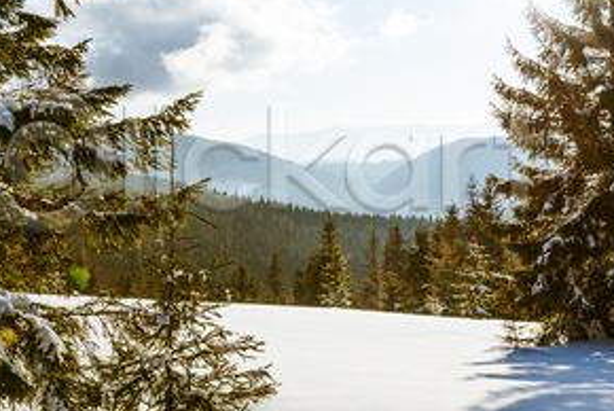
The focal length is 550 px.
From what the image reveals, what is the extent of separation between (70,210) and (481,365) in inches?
291

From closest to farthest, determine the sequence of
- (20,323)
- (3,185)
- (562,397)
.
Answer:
(20,323), (3,185), (562,397)

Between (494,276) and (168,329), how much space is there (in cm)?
1107

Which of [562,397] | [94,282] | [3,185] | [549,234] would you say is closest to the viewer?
[3,185]

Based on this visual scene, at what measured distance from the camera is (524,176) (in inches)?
596

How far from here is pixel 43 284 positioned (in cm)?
635

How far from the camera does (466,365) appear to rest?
982cm

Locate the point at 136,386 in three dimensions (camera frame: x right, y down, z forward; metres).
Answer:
(-1.34, 1.39, 4.27)

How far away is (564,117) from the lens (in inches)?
557

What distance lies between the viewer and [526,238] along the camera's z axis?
47.7ft

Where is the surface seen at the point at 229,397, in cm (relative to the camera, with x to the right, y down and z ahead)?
(-63, 147, 437)

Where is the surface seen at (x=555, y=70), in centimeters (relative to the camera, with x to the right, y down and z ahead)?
(607, -341, 1442)

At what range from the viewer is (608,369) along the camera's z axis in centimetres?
977

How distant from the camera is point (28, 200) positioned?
5.29 m

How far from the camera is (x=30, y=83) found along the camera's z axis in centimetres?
579

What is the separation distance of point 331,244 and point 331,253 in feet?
2.21

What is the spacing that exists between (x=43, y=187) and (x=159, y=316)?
108 inches

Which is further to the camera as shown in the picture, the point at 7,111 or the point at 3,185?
the point at 3,185

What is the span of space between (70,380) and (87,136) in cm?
211

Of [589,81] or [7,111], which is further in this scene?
[589,81]

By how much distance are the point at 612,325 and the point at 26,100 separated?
1352 centimetres

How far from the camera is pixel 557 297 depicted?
44.3 ft

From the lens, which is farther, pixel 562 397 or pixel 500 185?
pixel 500 185
